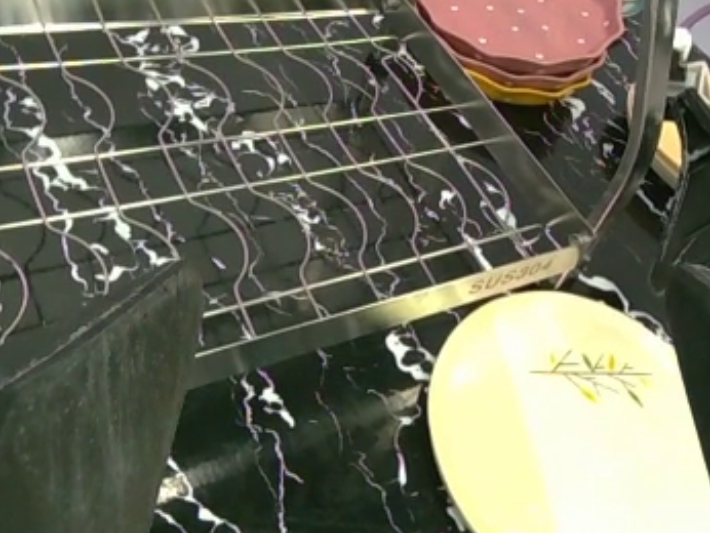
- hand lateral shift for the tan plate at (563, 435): 0.070 metres to the right
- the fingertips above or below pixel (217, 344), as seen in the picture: above
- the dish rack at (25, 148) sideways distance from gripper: 0.270 metres to the left
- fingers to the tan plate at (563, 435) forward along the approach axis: 0.115 metres
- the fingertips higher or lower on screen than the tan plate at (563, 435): higher
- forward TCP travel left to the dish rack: 0.260 metres
